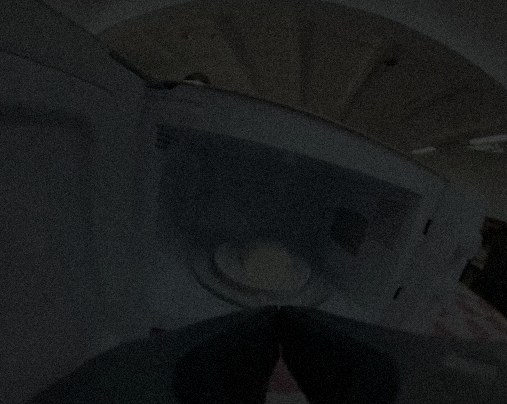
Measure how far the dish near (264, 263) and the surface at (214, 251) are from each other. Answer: Approx. 10.1 cm.
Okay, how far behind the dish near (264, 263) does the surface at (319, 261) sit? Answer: Approx. 8.2 cm.
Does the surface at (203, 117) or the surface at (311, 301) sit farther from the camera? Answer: The surface at (311, 301).
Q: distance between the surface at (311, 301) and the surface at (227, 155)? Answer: Approx. 32.8 cm.
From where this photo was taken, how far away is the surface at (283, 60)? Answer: Approx. 322.4 cm.
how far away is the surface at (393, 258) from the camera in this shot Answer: Approx. 19.9 cm.
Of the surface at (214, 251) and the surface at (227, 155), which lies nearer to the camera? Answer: The surface at (214, 251).
